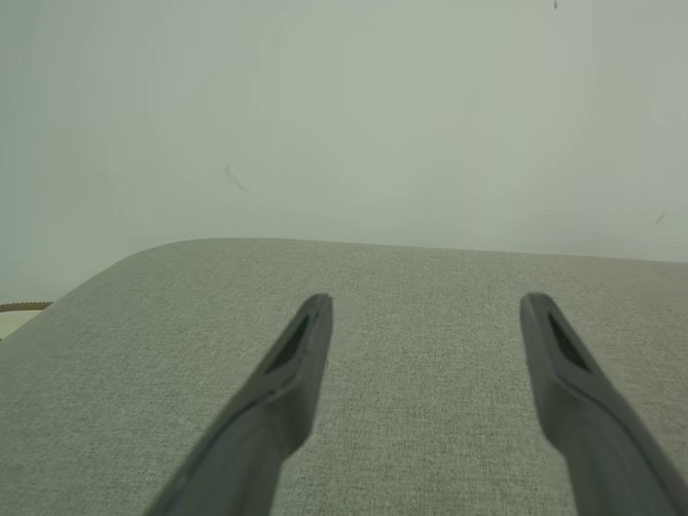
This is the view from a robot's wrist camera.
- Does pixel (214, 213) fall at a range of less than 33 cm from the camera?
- no
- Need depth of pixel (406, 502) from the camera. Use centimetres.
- 20.5 cm, roughly.
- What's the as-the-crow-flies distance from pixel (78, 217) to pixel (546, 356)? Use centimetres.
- My estimate is 73.8 cm.
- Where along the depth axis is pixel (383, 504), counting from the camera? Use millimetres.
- Estimated at 206 mm.
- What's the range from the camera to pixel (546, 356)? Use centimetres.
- That's 8.1 cm.
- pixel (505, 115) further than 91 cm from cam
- no
